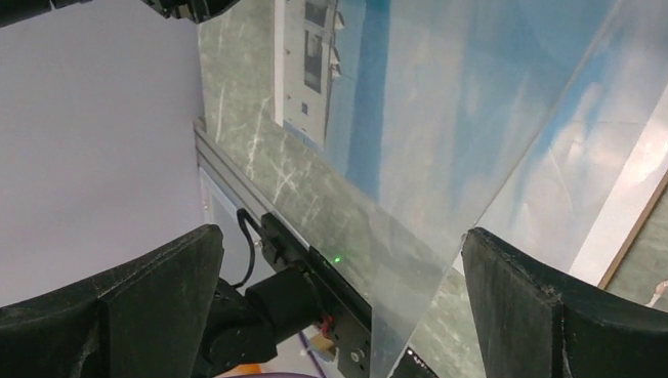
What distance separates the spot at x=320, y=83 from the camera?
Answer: ~13.5 inches
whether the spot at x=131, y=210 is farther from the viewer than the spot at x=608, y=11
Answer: yes
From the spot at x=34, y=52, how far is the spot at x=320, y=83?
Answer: ~12.6 inches
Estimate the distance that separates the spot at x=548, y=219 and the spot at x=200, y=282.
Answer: ~6.8 inches
